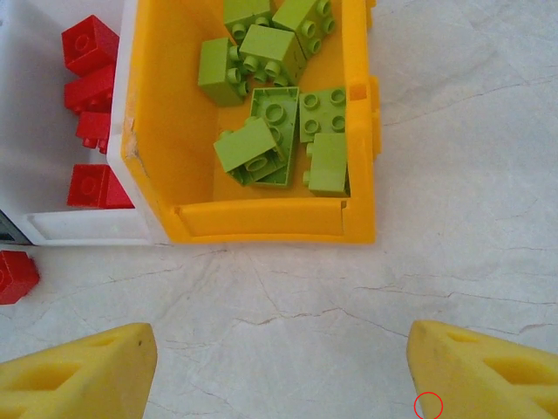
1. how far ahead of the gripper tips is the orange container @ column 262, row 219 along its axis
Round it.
4 in
